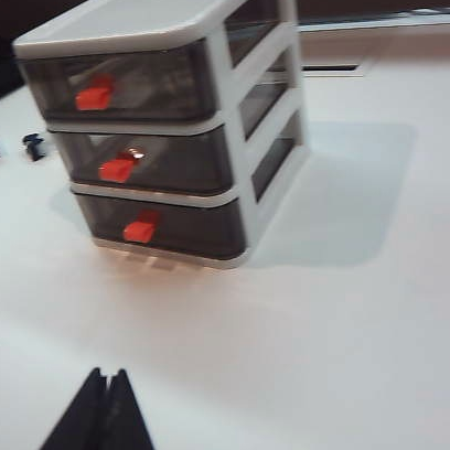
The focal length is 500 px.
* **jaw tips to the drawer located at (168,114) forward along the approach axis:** 196 mm
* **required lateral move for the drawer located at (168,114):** Right
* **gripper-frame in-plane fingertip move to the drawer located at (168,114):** Right 11 mm, down 24 mm
